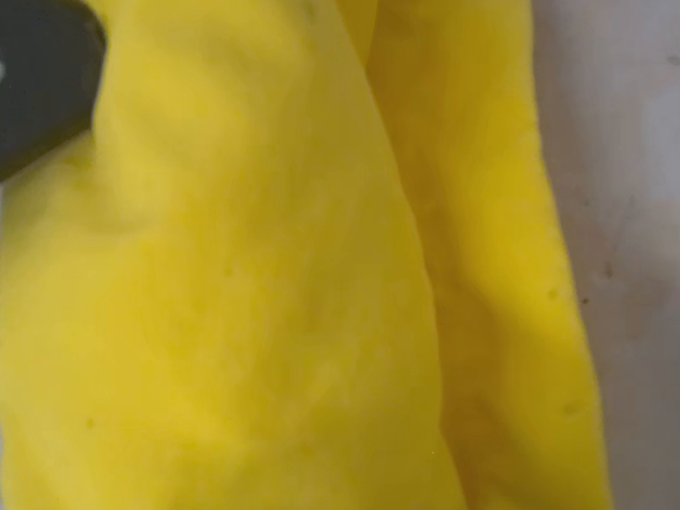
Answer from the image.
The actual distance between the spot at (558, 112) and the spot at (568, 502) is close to 66 millimetres.
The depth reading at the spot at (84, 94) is 80 millimetres.
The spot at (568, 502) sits 95 millimetres from the camera.
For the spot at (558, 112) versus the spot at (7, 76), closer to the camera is the spot at (7, 76).
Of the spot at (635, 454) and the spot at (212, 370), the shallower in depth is the spot at (212, 370).
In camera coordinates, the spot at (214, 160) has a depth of 73 millimetres.
